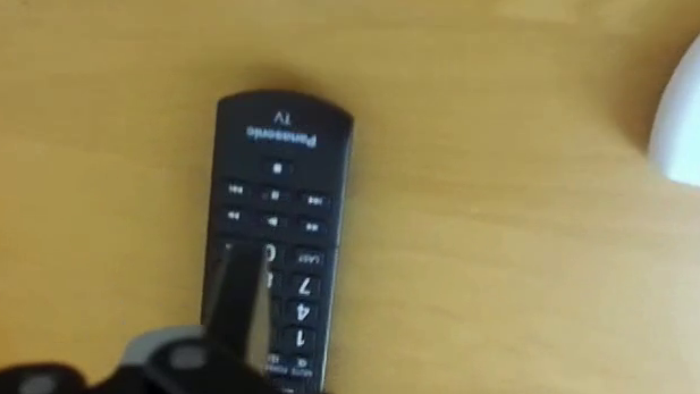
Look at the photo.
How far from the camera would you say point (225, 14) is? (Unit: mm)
Maybe 312 millimetres.
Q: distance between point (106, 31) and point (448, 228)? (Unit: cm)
That's roughly 15.3 centimetres.
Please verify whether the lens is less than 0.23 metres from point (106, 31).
no
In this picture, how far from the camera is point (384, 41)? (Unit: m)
Roughly 0.308 metres.
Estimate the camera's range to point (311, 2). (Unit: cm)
Close to 30.8 centimetres.
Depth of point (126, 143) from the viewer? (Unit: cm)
32.9 centimetres.
